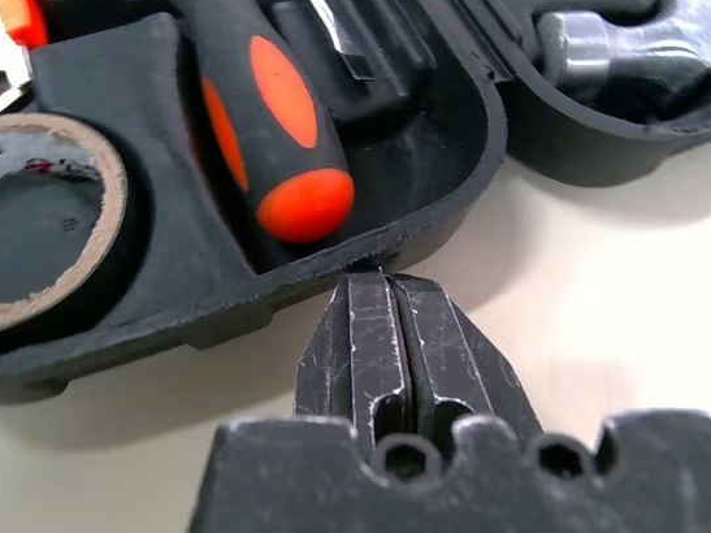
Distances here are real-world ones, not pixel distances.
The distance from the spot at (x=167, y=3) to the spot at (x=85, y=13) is 2.2 cm.
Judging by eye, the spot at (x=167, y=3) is 14.2 cm from the camera.
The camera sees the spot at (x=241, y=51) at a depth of 11.8 cm.
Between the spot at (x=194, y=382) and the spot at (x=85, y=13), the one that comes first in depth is the spot at (x=194, y=382).
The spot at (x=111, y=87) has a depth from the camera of 11.9 cm.
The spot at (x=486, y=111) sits 11.5 cm from the camera.
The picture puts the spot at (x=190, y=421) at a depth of 10.9 cm.
